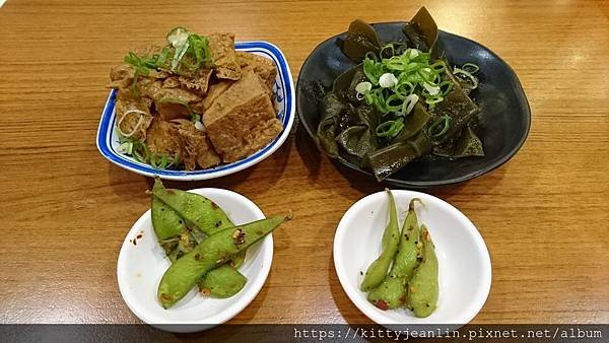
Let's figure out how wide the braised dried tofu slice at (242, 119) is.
4.2 cm

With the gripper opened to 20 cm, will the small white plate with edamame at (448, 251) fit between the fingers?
yes

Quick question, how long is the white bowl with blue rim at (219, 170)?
11.7 cm

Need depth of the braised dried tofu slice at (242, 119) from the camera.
42.2 cm

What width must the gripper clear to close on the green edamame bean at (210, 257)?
1.4 cm

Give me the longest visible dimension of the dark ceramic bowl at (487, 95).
14.5 cm

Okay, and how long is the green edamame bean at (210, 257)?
7.7 cm

